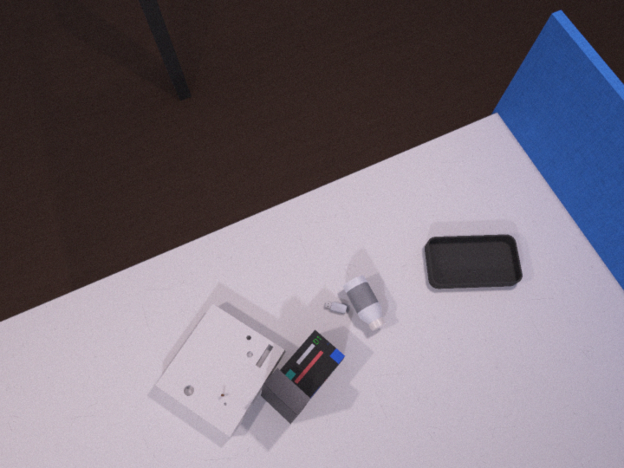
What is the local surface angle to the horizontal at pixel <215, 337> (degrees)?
0
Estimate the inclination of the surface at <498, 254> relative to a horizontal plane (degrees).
0
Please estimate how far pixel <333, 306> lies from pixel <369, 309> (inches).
3.1
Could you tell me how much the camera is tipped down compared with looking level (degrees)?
69
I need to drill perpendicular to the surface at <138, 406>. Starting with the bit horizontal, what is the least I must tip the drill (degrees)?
90
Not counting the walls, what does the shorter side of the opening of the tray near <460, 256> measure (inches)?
3.8
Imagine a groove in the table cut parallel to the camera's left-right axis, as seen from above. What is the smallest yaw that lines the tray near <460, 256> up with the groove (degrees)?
2
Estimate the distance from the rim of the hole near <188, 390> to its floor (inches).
0.5
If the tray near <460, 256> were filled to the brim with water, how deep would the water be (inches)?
0.9
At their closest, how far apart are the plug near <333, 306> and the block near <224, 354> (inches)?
4.5
